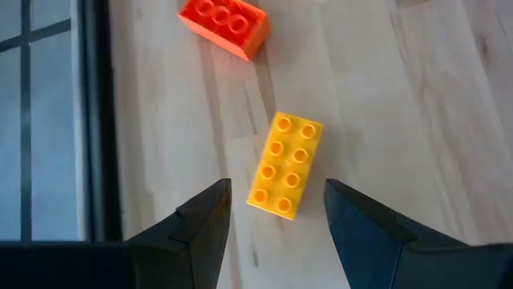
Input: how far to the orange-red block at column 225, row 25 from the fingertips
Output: Distance is 141 mm.
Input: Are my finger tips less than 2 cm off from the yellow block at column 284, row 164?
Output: No.
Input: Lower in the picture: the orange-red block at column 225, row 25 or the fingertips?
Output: The fingertips are lower in the picture.
